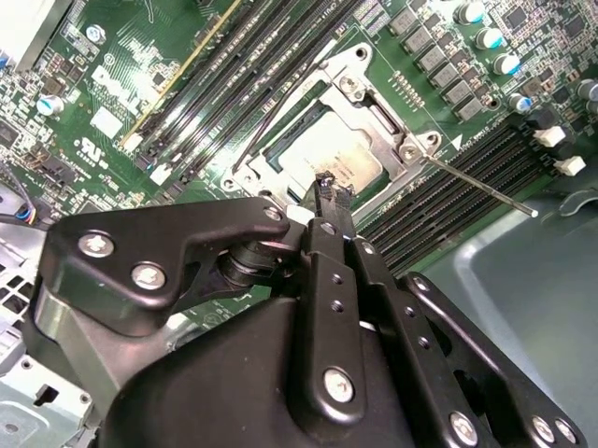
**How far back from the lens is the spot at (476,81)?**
~17.3 cm

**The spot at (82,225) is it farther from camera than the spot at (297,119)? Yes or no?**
no

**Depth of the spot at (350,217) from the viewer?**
~15.1 cm

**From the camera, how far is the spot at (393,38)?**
~16.7 cm

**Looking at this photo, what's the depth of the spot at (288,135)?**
~18.8 cm

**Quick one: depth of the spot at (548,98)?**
~17.6 cm

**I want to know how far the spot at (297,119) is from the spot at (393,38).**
~5.6 cm

